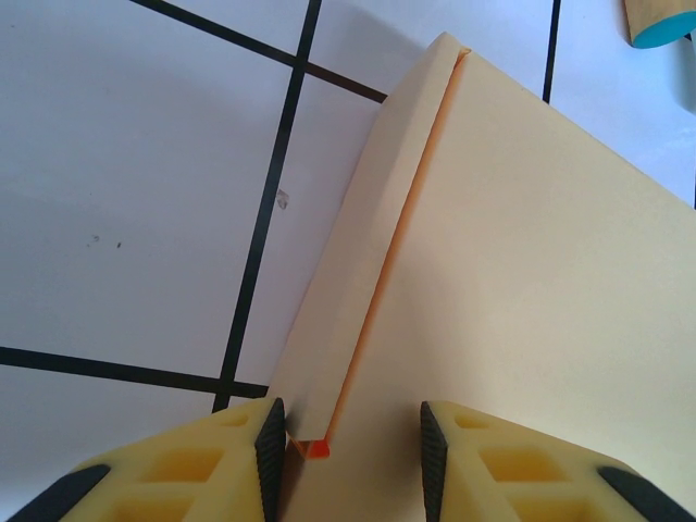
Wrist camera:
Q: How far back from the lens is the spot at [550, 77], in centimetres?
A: 17.6
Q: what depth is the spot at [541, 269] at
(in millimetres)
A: 111
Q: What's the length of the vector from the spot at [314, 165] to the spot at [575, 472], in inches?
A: 4.1
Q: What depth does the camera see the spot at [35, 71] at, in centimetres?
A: 10.8
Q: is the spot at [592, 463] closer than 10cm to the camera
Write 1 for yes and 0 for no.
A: 1
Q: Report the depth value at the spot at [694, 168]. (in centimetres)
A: 20.8
